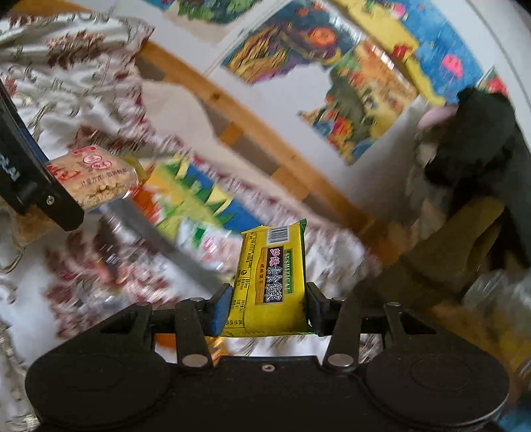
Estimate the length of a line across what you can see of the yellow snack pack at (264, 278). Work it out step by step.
True size ≈ 4.1 cm
Endpoints: (235, 279), (305, 277)
Size in pixels = √((305 − 235)² + (279 − 277)²) = 70 px
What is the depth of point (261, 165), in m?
0.668
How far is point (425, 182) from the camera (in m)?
0.508
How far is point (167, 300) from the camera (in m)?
0.244
